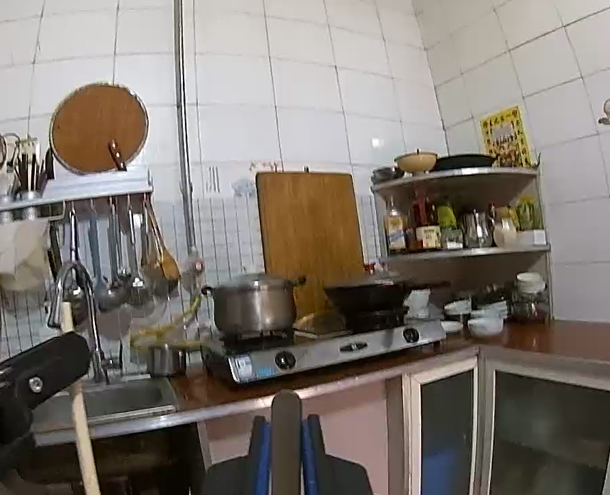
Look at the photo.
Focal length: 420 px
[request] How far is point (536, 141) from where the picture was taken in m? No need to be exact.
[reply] 1.6 m
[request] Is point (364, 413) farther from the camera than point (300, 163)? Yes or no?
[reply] No
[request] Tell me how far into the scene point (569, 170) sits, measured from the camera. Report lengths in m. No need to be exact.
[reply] 1.5 m
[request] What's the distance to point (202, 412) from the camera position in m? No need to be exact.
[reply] 0.9 m
